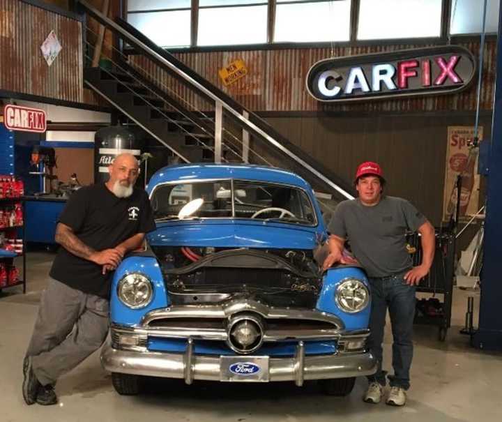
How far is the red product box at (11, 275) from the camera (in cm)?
739.8
